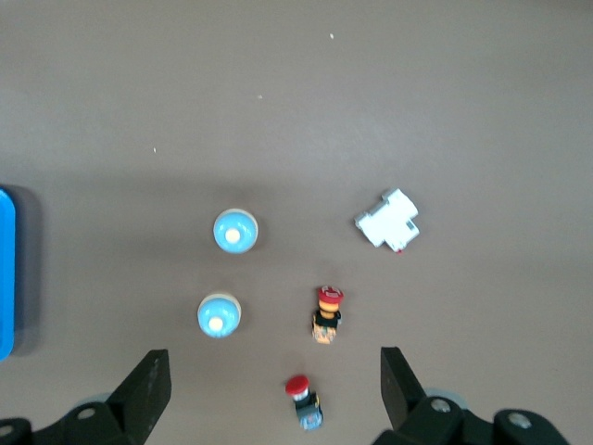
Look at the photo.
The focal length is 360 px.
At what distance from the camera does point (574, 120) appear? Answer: Approximately 20.1 inches.
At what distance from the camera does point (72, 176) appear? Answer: Approximately 20.1 inches.
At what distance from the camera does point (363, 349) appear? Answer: Approximately 22.2 inches.
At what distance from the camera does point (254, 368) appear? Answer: Approximately 22.2 inches.
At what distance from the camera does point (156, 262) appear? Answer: Approximately 21.1 inches.
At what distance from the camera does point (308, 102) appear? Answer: Approximately 19.7 inches.
